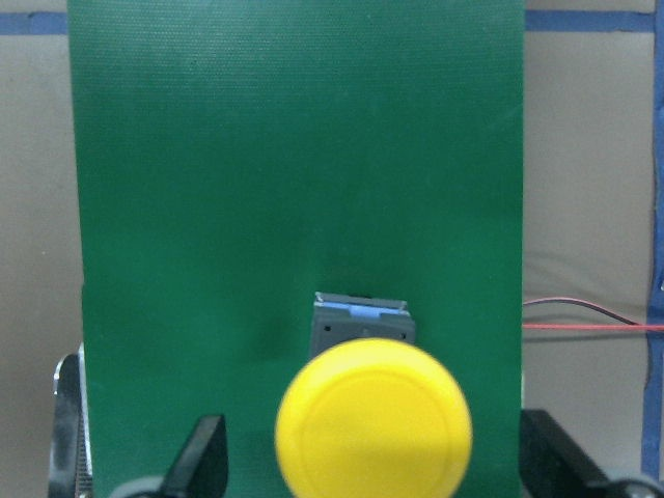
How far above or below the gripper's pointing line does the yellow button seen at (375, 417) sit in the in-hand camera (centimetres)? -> Up 1.4 cm
